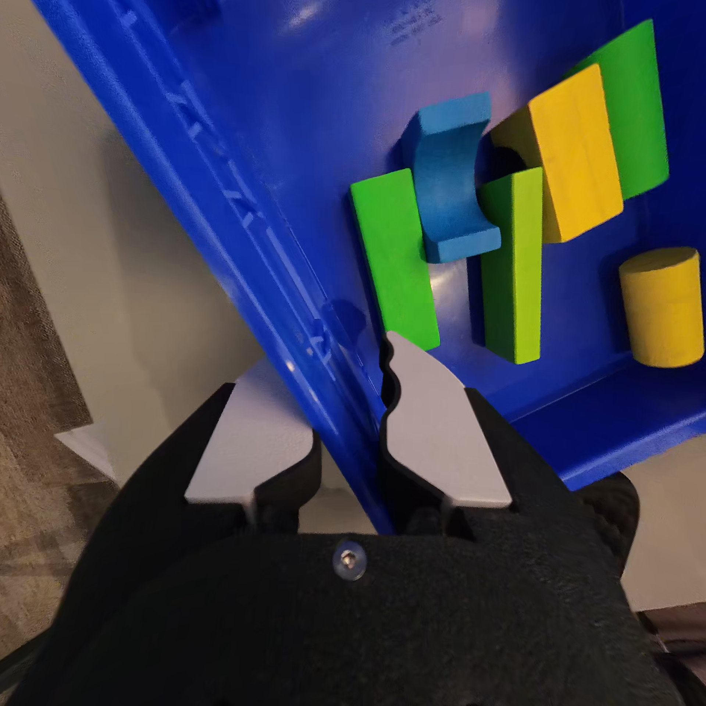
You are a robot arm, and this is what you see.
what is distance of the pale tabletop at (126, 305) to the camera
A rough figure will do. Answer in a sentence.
Looking through the camera, the pale tabletop at (126, 305) is about 0.16 m away.
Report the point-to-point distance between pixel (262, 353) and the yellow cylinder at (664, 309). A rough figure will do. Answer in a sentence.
In the real scene, pixel (262, 353) and the yellow cylinder at (664, 309) are separated by 0.22 m, point to point.
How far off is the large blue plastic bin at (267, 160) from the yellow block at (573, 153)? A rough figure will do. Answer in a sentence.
Between the yellow block at (573, 153) and the large blue plastic bin at (267, 160), the distance is 0.13 m.
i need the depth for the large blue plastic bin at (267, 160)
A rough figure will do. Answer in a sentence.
In camera coordinates, the large blue plastic bin at (267, 160) has a depth of 0.14 m.
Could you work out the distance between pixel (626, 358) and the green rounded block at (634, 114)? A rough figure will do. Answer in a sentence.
The distance from pixel (626, 358) to the green rounded block at (634, 114) is 0.14 m.
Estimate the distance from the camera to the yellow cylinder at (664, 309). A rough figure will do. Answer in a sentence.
Measured from the camera, the yellow cylinder at (664, 309) is 0.16 m away.
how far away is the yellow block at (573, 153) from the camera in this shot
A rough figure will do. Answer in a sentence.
From where the picture was taken, the yellow block at (573, 153) is about 0.13 m away.
